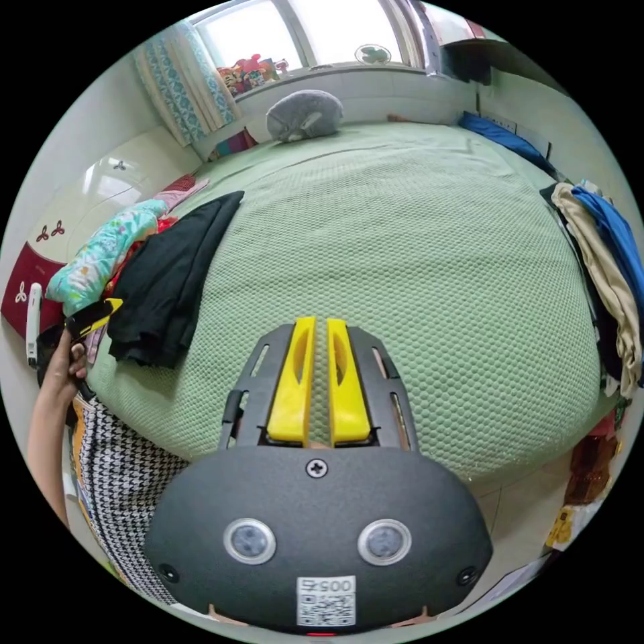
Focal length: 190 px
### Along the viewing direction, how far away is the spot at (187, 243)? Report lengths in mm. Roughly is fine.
Approx. 279 millimeters.

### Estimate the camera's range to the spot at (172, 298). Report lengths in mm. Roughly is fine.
Approx. 217 millimeters.

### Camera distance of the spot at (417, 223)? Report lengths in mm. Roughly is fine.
Approx. 216 millimeters.

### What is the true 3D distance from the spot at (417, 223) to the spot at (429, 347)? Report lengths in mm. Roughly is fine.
Approx. 176 millimeters.

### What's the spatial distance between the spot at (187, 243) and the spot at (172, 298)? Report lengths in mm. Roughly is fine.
Approx. 136 millimeters.

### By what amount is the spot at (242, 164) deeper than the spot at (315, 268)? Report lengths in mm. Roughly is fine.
Approx. 435 millimeters.

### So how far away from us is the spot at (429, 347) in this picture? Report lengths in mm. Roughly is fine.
Approx. 148 millimeters.

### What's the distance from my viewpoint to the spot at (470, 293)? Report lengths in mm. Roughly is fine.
Approx. 160 millimeters.

